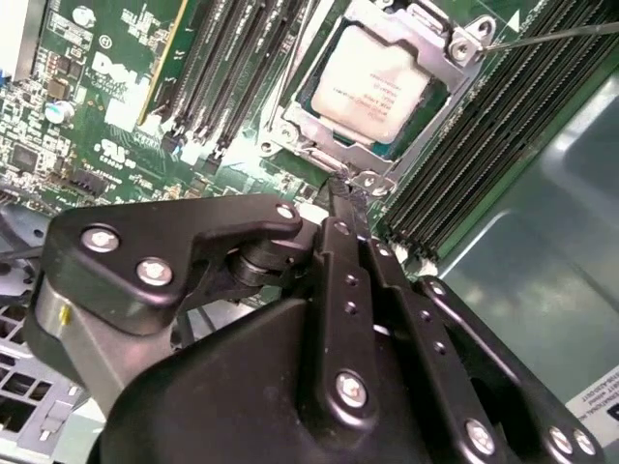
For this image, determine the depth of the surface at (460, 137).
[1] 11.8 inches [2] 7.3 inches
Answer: 2
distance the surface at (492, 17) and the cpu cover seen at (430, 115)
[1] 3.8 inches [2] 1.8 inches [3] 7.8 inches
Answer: 2
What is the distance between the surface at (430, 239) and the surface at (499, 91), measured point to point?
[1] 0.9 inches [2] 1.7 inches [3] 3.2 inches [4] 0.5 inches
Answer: 3
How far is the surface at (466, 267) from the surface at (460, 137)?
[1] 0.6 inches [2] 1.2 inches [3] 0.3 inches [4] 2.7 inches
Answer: 4
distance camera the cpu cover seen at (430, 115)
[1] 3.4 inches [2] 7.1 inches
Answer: 2
